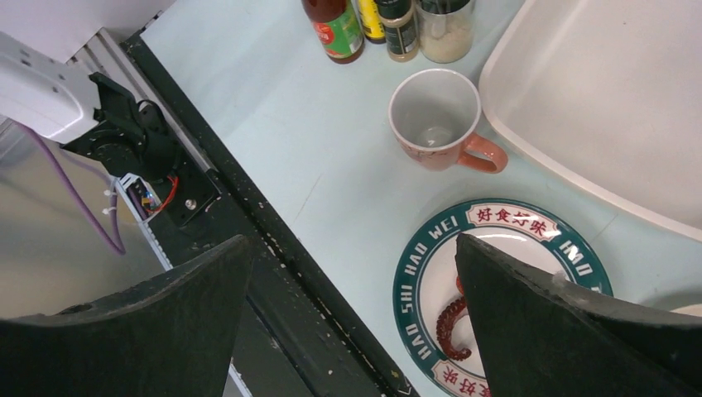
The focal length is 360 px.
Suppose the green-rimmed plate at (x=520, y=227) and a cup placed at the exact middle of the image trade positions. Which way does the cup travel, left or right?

right

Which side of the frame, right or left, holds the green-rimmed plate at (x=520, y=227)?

right

